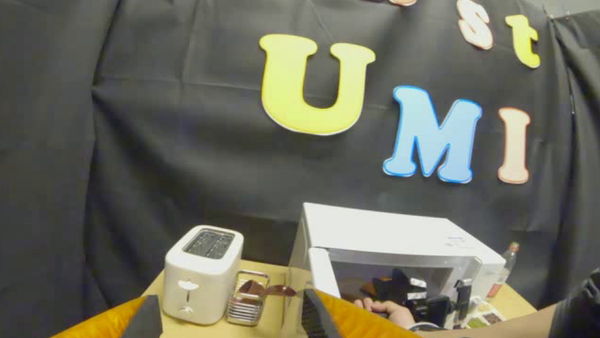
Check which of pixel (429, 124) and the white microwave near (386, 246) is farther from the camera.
pixel (429, 124)
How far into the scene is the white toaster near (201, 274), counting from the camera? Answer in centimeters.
~51.4 centimeters
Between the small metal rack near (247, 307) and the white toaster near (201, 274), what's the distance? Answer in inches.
~6.0 inches
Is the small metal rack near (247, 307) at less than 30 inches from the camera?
yes
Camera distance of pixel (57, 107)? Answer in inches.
~21.7 inches
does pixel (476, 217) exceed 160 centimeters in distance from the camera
no
